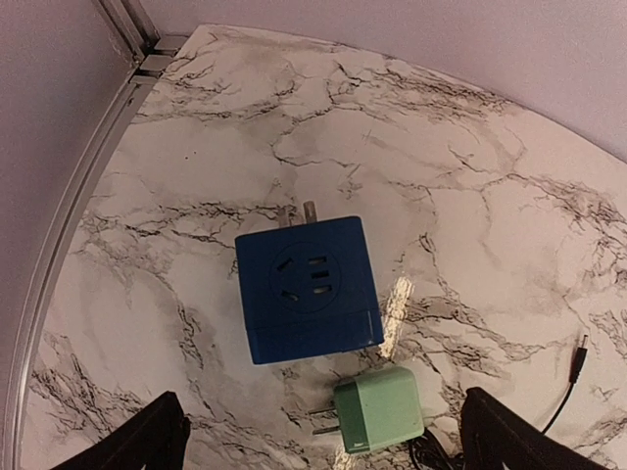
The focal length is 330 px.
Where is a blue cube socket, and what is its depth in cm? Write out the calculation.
Location: (310, 304)
Endpoints: (242, 301), (373, 279)
Size in the image = √((373 - 242)² + (301 - 279)²) = 133 px
True size ≈ 5.8 cm
Depth = focal length · true size / size in the image = 330 · 5.8 / 133 = 14.4 cm
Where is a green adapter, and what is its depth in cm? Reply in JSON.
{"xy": [377, 405], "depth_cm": 15.7}
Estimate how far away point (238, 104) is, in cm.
23.5
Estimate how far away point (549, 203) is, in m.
0.210
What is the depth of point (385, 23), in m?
0.216
